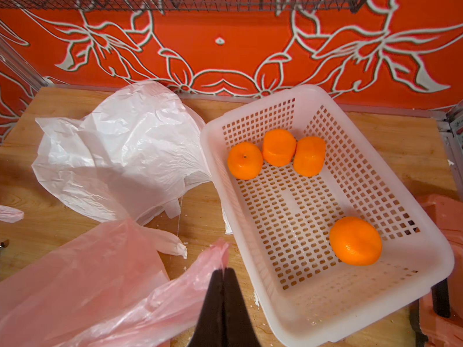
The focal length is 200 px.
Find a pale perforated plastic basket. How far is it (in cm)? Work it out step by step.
Location: (322, 298)
Opposite edges: (239, 248), (391, 170)
Apparent span = √((391 - 239)² + (248 - 170)²) = 171 px
Actual span ≈ 27.2 cm
Depth = focal length × actual span / apparent span = 200 × 27.2 / 171 = 31.8 cm
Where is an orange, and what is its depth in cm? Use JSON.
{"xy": [355, 240], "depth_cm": 32.0}
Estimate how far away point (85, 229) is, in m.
0.427
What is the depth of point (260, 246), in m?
0.375
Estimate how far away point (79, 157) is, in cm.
44.9
